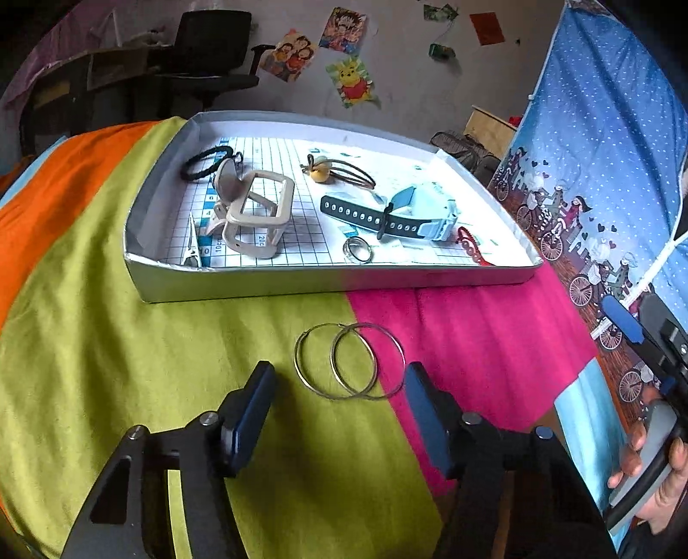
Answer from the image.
### Can you tell me which is farther away, pixel x=416, y=464 or pixel x=426, y=193?
pixel x=426, y=193

### Between pixel x=512, y=396 and the striped blanket seen at x=128, y=366, which is at greater depth?
pixel x=512, y=396

### For this image, determine the depth of pixel x=156, y=342. I need it in millimetres.
about 108mm

### Report the depth value at pixel x=271, y=80. I need it in millimetres.
about 1302mm

### need distance the striped blanket seen at x=128, y=366 to pixel x=271, y=80
I need it in millimetres.
about 1985mm

### For this image, determine the depth of pixel x=289, y=331. I need it in millimetres.
about 137mm

### Compute the depth of pixel x=271, y=282 in camera coordinates. I need it in millimetres.
about 132mm

### Determine the distance from pixel x=289, y=331 to pixel x=512, y=396. I need it in millimetres.
about 159mm

